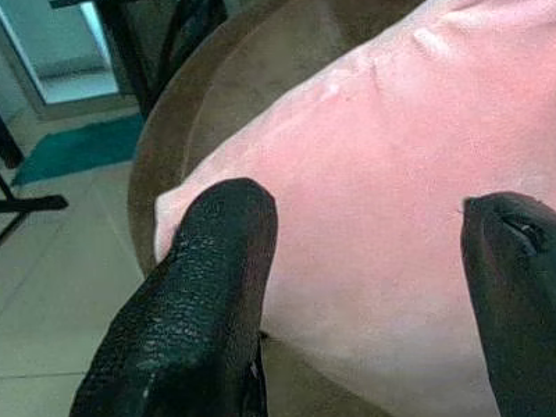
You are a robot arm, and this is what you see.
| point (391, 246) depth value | 9 in |
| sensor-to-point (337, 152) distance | 9 in |
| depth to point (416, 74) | 8 in |
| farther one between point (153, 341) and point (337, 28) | point (337, 28) |
